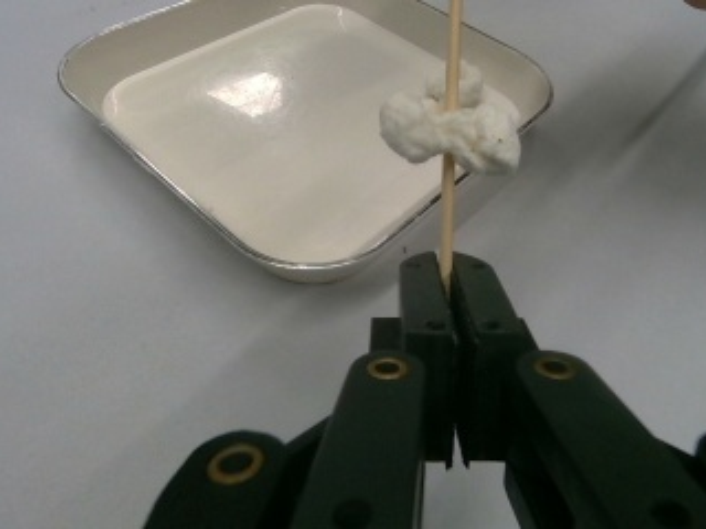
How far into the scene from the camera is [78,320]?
14.5cm

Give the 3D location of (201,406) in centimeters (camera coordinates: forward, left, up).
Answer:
(13.1, 4.0, -3.8)

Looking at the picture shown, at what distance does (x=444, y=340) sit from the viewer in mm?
76

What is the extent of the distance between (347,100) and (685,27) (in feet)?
0.696

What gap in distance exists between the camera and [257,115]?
0.198 metres

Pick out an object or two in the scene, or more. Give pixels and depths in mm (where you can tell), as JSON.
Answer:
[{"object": "shallow white metal tray", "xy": [254, 142], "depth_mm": 189}, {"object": "thin wooden skewer", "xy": [448, 217]}]

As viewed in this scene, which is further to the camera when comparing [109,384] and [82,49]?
[82,49]

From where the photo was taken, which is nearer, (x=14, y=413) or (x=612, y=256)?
(x=14, y=413)

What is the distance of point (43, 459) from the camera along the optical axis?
0.122 meters

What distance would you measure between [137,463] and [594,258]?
0.153 meters

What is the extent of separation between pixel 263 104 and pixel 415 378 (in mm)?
164

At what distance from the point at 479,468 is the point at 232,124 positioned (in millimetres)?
154

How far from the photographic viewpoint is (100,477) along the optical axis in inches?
4.74

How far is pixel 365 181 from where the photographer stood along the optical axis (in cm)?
17.8

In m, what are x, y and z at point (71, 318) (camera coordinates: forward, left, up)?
(0.145, 0.081, -0.016)

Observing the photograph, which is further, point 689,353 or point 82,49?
point 82,49

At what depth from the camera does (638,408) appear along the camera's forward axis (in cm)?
13.1

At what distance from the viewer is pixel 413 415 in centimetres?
6.0
